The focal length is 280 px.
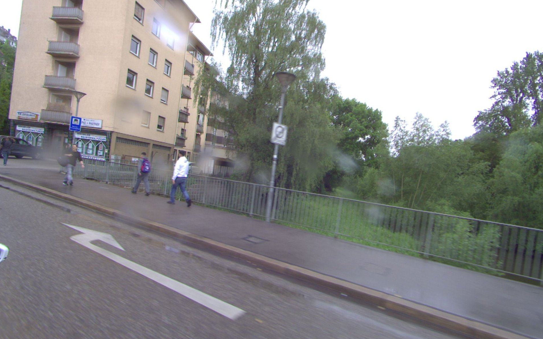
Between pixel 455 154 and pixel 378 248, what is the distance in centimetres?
2119

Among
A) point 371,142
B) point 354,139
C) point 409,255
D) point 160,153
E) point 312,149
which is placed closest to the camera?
point 409,255

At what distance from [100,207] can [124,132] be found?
19767 millimetres

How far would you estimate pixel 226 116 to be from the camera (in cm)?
2665

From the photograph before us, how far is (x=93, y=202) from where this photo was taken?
324 inches

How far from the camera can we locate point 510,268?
5.37 m

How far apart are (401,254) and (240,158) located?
15.7 metres

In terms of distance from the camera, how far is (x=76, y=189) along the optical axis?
408 inches

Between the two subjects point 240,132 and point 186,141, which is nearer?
point 240,132

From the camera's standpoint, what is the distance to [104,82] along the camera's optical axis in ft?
79.4

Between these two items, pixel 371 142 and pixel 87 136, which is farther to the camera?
pixel 371 142

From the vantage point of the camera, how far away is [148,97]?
91.1ft

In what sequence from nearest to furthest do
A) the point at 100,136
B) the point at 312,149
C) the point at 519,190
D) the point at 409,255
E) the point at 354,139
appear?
the point at 409,255, the point at 312,149, the point at 100,136, the point at 519,190, the point at 354,139

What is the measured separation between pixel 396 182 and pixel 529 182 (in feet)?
61.2

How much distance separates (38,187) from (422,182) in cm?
3554

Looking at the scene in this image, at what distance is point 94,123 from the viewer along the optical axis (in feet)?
79.2

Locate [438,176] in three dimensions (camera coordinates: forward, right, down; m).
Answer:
(34.91, 20.72, 0.89)

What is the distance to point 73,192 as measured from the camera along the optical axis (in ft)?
31.2

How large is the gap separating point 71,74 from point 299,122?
2188 cm

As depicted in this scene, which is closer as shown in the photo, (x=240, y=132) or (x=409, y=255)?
(x=409, y=255)

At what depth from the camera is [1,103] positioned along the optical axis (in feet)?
152

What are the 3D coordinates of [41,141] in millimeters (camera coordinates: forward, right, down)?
(25567, -20549, -2412)

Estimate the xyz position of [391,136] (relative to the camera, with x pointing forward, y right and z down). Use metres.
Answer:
(37.05, 15.72, -4.11)
